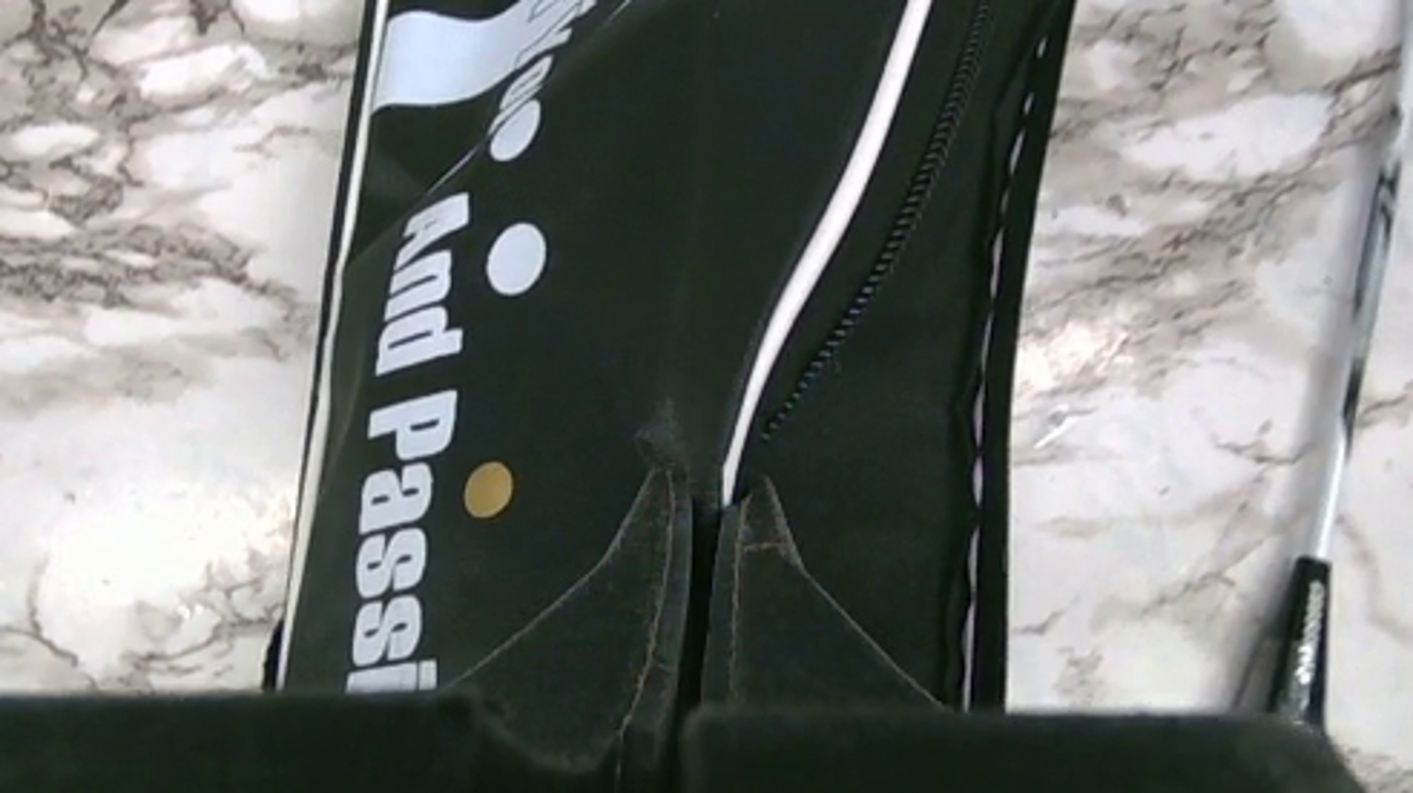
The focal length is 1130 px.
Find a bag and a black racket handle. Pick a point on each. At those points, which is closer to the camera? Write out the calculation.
Bag: pixel (773, 170), depth ≈ 16.3 cm
Black racket handle: pixel (1296, 691), depth ≈ 30.3 cm
Depths: 16.3 < 30.3
Closer to the camera: bag
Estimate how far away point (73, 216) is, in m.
0.29
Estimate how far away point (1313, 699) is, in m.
0.30
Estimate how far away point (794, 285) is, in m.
0.15
